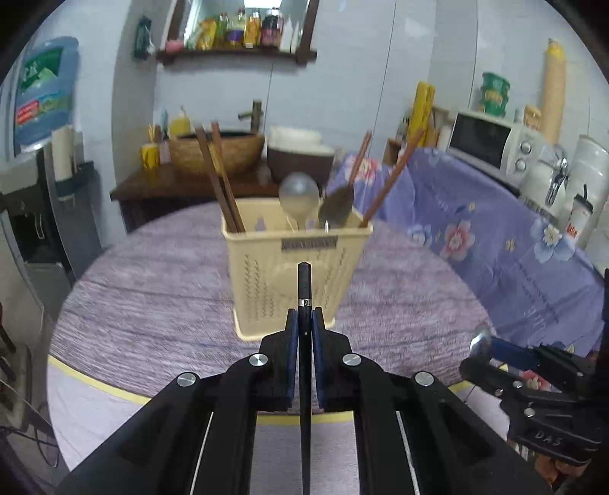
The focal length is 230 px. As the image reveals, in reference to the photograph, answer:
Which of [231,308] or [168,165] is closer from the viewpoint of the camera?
[231,308]

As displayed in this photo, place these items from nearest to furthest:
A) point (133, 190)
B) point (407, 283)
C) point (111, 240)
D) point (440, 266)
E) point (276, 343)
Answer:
point (276, 343) → point (407, 283) → point (440, 266) → point (133, 190) → point (111, 240)

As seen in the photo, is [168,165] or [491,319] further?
[168,165]

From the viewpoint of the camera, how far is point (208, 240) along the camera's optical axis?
17.22 inches

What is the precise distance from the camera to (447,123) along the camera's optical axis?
0.847m

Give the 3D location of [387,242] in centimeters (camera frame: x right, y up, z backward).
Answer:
(19.1, 3.0, -52.0)

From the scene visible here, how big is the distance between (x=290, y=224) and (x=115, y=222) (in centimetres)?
91.0

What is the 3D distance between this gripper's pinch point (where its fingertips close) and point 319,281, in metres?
0.117

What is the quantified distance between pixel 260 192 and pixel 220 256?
403 mm

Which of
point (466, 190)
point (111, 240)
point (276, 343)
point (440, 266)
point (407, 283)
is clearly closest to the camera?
point (276, 343)

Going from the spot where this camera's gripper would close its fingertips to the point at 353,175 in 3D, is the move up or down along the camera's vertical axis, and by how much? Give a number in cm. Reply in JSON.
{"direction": "up", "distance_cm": 13.2}

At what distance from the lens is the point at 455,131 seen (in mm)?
797

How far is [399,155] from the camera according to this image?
1.020 m

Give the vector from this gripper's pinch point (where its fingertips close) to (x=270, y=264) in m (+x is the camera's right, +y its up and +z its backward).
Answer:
(-0.032, 0.027, -0.081)

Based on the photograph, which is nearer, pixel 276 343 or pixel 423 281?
pixel 276 343

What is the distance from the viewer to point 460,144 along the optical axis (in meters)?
0.782

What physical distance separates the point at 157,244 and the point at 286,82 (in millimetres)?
995

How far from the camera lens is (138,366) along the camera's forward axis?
0.206 metres

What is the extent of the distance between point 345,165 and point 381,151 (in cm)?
58.5

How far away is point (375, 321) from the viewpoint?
32.8 centimetres

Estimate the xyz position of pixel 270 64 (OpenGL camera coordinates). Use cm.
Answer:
(-16.6, 92.6, -83.8)

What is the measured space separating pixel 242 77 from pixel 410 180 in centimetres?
94.8

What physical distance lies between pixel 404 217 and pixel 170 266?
87.8 centimetres

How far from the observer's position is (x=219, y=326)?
284mm

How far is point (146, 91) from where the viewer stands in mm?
687

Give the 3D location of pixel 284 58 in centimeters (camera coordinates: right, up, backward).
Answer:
(-9.8, 95.7, -82.9)

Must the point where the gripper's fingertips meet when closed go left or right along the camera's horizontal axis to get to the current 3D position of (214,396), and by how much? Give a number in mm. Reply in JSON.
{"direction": "left", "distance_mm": 32}
